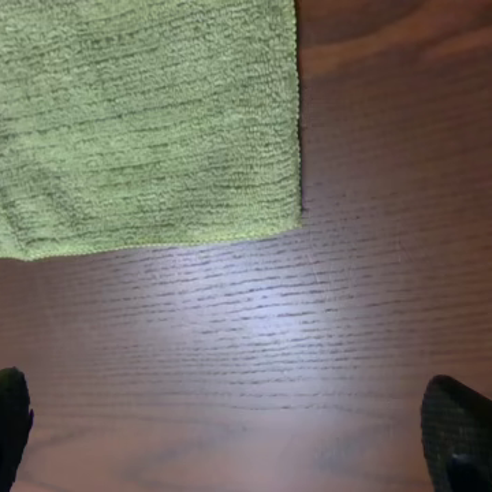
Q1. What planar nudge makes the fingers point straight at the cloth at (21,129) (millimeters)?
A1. left: 93mm / up: 35mm

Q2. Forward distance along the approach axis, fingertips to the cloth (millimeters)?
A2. about 134mm

